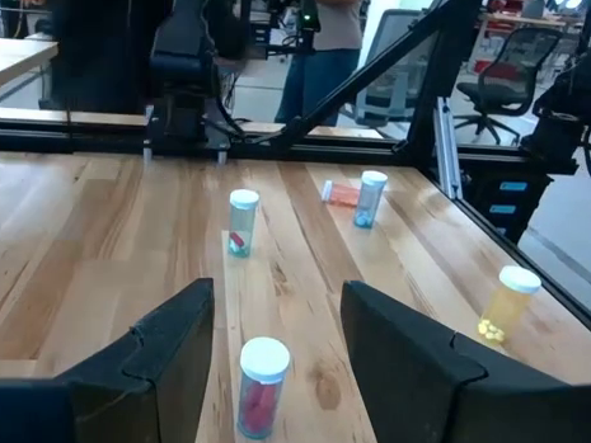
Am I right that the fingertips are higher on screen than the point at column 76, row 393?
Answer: Yes.
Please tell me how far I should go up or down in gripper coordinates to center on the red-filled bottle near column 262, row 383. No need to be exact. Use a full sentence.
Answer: The up/down move of the end effector in its own frame that lines it up with the red-filled bottle near column 262, row 383 is 4 in down.
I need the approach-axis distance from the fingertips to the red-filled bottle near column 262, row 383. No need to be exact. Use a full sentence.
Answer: The red-filled bottle near column 262, row 383 lies ahead of the gripper tips, along the gripper axis, by 3 in.
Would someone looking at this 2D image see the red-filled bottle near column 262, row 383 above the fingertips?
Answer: No.
